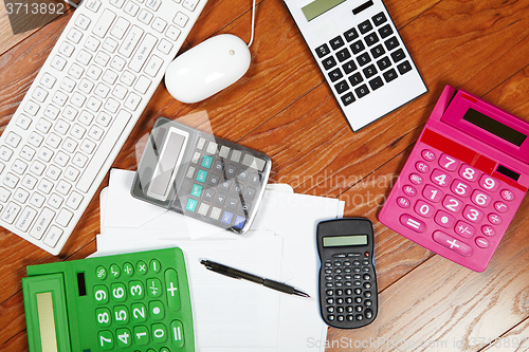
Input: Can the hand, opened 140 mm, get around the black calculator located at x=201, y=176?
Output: yes
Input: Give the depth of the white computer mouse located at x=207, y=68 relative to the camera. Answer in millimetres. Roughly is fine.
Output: 703
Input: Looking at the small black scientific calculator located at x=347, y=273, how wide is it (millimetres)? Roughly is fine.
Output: 69
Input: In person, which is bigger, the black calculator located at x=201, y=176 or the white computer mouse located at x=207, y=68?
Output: black calculator
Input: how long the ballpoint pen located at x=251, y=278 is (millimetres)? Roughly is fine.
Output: 146
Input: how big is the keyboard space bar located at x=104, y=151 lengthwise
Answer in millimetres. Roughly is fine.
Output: 108
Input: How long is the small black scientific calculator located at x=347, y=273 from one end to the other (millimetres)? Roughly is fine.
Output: 139
